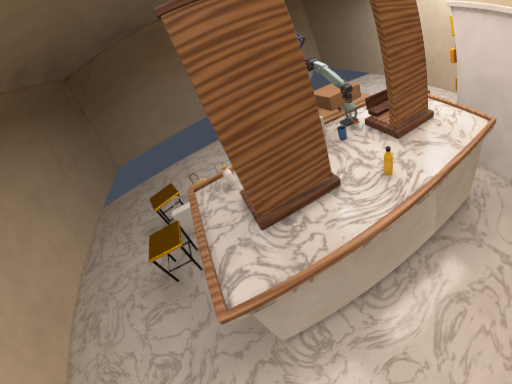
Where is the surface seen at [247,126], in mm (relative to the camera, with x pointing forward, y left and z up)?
(897, 34, 264)

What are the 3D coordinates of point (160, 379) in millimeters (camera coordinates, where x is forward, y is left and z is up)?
(1303, 773, -1518)

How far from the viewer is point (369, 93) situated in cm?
387.5

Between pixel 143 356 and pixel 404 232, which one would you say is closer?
pixel 404 232

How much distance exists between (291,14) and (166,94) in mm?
4416

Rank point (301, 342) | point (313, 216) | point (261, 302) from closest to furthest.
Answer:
1. point (261, 302)
2. point (313, 216)
3. point (301, 342)

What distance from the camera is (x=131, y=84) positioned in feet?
16.544

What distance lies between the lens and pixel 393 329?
1.114 m

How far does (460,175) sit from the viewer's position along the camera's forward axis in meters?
1.193

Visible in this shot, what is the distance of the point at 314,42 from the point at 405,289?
7315 mm

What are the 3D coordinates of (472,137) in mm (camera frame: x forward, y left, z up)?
(1028, -1467, 369)

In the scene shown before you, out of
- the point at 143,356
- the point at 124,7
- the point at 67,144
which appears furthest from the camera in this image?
the point at 67,144

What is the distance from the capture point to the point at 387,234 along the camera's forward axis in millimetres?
1077

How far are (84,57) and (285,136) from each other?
591.0cm

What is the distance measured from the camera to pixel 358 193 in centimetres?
110.3

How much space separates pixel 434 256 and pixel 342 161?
1.076 meters

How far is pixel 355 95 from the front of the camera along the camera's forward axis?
2.503m

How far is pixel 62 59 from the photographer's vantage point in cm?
286.8

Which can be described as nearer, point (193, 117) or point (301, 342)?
point (301, 342)

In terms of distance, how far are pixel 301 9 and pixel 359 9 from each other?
233.9 cm

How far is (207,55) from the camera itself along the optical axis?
70.4cm

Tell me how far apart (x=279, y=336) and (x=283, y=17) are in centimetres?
170.3

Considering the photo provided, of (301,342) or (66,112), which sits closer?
(301,342)
